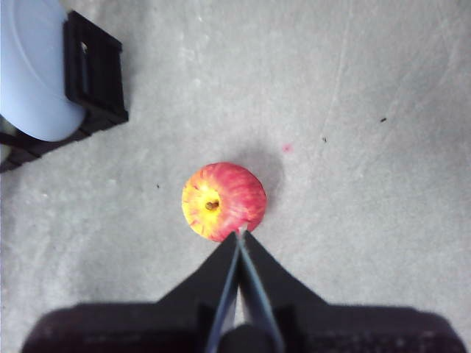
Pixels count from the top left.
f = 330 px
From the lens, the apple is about 0.281 m away.
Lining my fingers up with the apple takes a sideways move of 0.015 m left.
